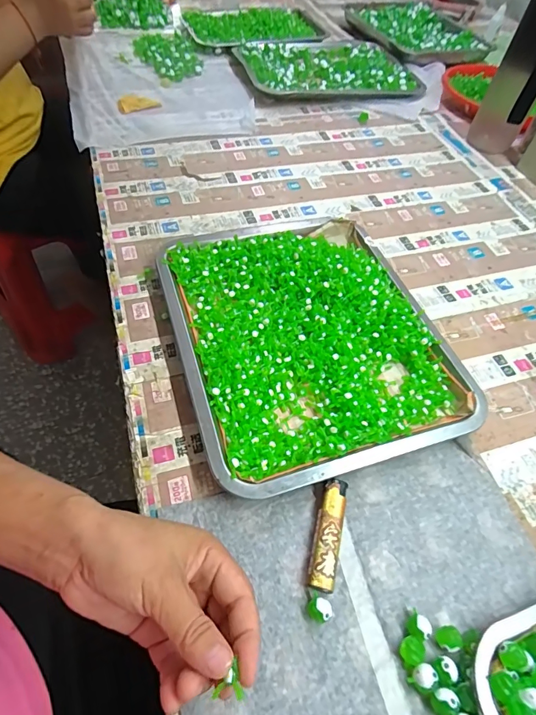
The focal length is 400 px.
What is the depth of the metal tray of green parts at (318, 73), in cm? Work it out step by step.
Edge pixels: (233, 49), (425, 90)
True size ≈ 40.7 cm
Apparent size = √((425 - 233)² + (90 - 49)²) = 196 px
Depth = focal length · true size / apparent size = 400 · 40.7 / 196 = 83.1 cm
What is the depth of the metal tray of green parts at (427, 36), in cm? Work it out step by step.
Edge pixels: (344, 9), (491, 48)
True size ≈ 36.1 cm
Apparent size = √((491 - 344)² + (48 - 9)²) = 152 px
Depth = focal length · true size / apparent size = 400 · 36.1 / 152 = 95.0 cm
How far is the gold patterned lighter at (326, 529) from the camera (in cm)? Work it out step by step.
Edge pixels: (336, 478), (319, 592)
True size ≈ 8.7 cm
Apparent size = √((336 - 319)² + (592 - 478)²) = 115 px
Depth = focal length · true size / apparent size = 400 · 8.7 / 115 = 30.3 cm
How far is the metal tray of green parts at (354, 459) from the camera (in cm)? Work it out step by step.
Edge pixels: (211, 473), (481, 389)
True size ≈ 29.0 cm
Apparent size = √((481 - 211)² + (473 - 389)²) = 283 px
Depth = focal length · true size / apparent size = 400 · 29.0 / 283 = 41.0 cm
